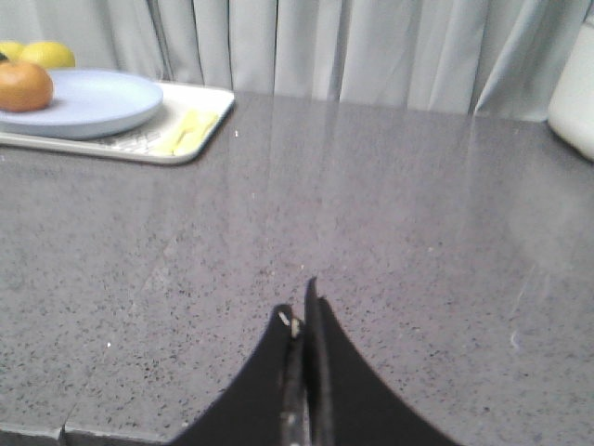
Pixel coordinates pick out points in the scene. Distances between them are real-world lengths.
* **distance the point at column 347, row 398 to the point at column 255, row 282:** 28.1 cm
* **closer to viewer the point at column 109, row 65 vs the point at column 127, row 271:** the point at column 127, row 271
* **the point at column 264, row 165 camera depth:** 52.6 cm
* **depth at the point at column 347, row 398:** 7.3 cm
* **deeper object, the point at column 484, row 202 vs the point at column 574, row 115:** the point at column 574, row 115
* **the point at column 255, row 282 z-depth:** 34.9 cm
